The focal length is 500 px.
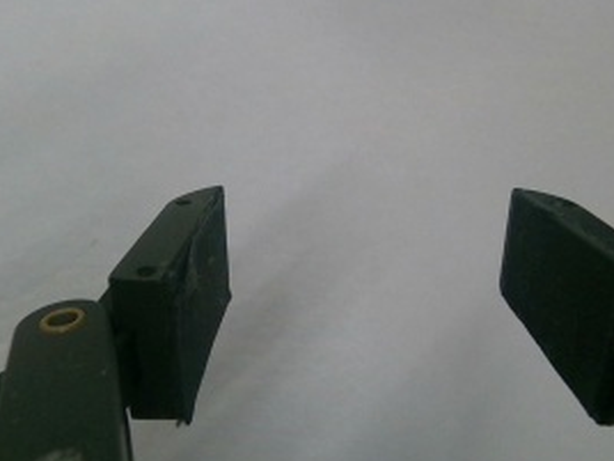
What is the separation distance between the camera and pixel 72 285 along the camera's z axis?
5.38 inches

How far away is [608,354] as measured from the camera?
73 mm

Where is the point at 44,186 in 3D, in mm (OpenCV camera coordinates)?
(-77, -13, 146)

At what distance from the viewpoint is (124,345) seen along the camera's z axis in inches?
2.81

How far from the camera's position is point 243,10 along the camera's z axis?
191 millimetres

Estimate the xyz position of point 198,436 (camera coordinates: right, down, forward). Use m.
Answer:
(-0.028, 0.053, 0.129)

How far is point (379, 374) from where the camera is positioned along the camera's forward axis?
14.6 centimetres

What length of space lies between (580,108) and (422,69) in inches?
2.95

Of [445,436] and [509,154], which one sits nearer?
[445,436]

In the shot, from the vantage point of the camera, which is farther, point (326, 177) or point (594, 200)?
point (594, 200)

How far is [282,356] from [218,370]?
1.8cm

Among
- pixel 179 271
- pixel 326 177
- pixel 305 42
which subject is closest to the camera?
pixel 179 271

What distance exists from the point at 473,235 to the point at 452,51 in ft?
0.281

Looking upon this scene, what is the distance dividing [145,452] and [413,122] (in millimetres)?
140

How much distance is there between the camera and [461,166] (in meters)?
0.185

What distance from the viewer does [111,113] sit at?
160 millimetres

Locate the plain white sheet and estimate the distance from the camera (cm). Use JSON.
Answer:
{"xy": [347, 81], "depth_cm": 18.9}

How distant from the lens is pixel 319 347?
146 millimetres
